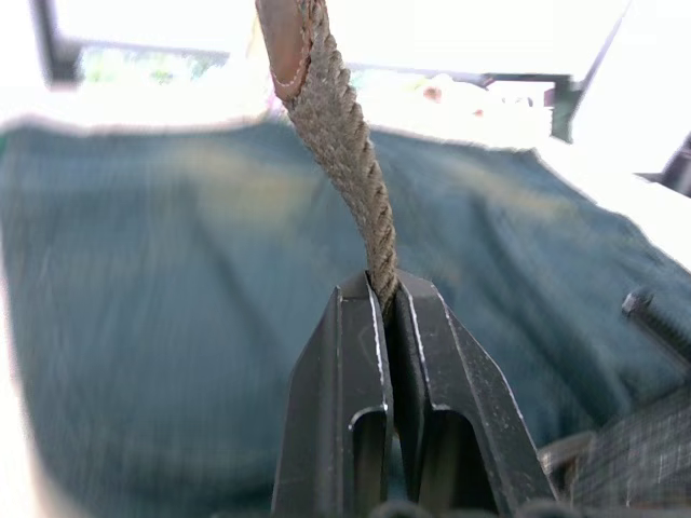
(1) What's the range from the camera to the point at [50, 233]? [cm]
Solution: Roughly 23.6 centimeters.
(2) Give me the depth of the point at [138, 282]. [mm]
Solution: Roughly 227 millimeters.
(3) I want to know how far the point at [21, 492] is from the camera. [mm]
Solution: Roughly 145 millimeters.
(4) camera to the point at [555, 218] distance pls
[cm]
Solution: Roughly 40.9 centimeters.
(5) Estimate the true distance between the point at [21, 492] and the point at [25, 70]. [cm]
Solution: Roughly 62.3 centimeters.
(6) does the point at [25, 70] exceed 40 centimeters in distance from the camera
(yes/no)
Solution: Yes.
